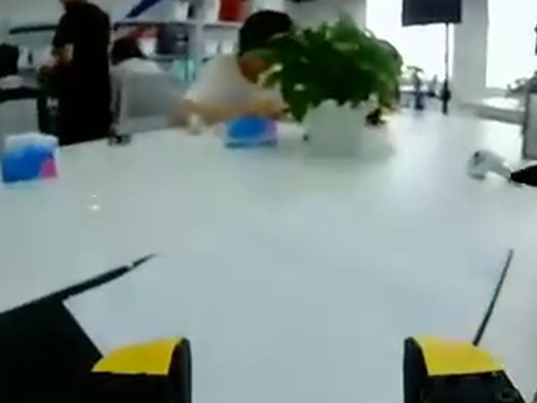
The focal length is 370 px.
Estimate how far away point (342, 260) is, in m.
0.366
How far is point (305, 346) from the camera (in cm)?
24.8
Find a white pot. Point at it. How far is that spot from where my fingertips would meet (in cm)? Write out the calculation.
Where the fingertips would meet: pixel (283, 329), depth ≈ 12.4 cm
White pot: pixel (337, 126), depth ≈ 83.8 cm
Ahead = object depth - fingertip depth = 83.8 - 12.4 = 71.4 cm
Right of the fingertips ≈ 10.9 cm
Down from the fingertips ≈ -19.0 cm
Total distance = √(ahead² + right² + down²) = √(71.4² + 10.9² + (-19.0)²) = 74.7 cm
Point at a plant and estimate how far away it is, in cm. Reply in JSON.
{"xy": [333, 61], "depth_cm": 73.7}
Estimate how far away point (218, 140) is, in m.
1.019
